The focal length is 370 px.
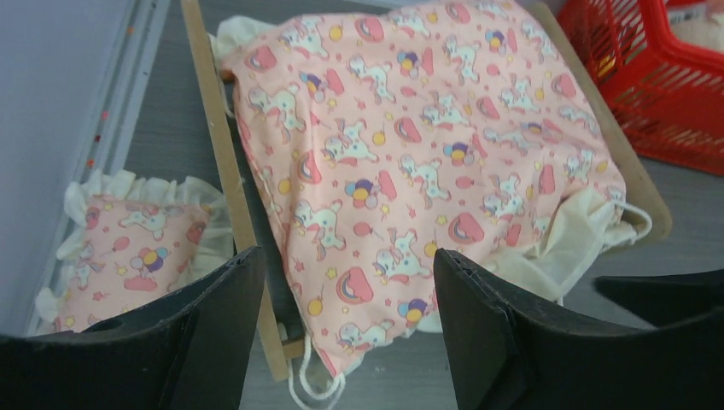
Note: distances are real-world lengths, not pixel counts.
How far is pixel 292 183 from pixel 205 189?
6.76 inches

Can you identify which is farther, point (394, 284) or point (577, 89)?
point (577, 89)

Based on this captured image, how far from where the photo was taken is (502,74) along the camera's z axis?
0.476 m

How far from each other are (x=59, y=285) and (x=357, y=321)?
351mm

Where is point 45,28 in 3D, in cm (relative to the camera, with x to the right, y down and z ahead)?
(-36.3, -20.3, 41.9)

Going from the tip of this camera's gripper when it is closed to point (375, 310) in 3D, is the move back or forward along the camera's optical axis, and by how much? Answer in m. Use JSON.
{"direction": "forward", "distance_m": 0.197}

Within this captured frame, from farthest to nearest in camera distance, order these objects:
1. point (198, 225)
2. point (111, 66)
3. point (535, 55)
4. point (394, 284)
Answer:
point (111, 66) → point (535, 55) → point (198, 225) → point (394, 284)

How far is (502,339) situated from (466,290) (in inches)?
0.99

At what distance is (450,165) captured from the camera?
1.338ft

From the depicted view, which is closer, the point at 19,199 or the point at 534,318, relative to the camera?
the point at 534,318

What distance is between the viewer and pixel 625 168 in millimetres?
468

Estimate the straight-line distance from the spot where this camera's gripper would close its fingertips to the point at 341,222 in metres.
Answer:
0.219

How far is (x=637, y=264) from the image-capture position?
1.954 feet

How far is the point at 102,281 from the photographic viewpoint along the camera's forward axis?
1.250 feet

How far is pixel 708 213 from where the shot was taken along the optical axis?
0.665 m

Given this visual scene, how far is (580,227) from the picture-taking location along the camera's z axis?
0.414 m

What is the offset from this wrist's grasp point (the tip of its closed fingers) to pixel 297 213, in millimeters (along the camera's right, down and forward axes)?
(-60, -11, 215)

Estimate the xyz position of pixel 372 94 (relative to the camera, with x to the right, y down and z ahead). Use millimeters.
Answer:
(12, -123, 408)

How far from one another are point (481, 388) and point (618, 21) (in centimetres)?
64.1

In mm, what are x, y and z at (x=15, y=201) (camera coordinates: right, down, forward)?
(-385, -5, 406)

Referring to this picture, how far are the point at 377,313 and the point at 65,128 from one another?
18.27 inches

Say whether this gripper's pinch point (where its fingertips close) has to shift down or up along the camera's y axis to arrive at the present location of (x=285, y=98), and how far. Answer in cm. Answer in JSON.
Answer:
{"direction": "up", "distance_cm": 12.7}

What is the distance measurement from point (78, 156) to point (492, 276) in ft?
1.944

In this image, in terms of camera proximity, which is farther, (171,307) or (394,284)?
(394,284)

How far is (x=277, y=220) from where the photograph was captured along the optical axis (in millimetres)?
382

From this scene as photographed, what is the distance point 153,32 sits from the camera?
0.571 metres

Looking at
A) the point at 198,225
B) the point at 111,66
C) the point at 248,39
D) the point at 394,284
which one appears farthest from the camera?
the point at 111,66
